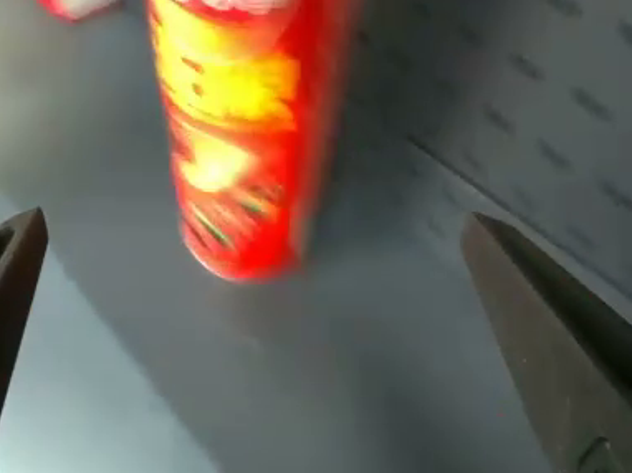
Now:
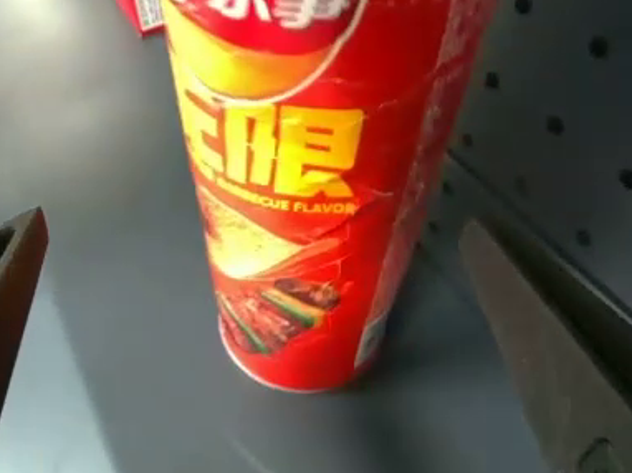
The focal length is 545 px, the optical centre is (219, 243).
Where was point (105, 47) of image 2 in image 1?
[25, 34]
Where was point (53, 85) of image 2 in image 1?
out of view
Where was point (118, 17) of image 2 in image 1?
[37, 7]
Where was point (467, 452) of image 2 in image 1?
[377, 298]
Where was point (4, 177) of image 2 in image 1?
out of view
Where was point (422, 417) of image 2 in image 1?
[344, 281]
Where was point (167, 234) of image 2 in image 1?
[123, 184]
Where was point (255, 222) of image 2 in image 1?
[215, 140]
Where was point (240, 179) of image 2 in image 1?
[204, 110]
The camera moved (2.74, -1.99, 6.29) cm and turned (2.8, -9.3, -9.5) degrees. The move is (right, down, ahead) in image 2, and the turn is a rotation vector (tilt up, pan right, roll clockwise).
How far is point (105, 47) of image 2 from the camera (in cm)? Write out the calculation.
Same point in image 1: (25, 34)
Lens distortion: small
Without the rotation = (25, 34) rotated by (-2.8, 9.3, 9.5) degrees = (155, 51)
Disparity in x = 155 - 105 = 50 px
Pixels from centre = 155 - 219 = -64 px
Depth = (focal length * move right - pixels from centre * move ahead) / disparity = (545 * 2.74 - (-64) * 6.29) / 50 = (1493.3 - (-402.56)) / 50 = 1895.86 / 50 = 37.9 cm
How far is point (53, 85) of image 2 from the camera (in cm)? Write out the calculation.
Same point in image 1: out of view, so can't triangulate
Depth by eye ~ 36.5 cm
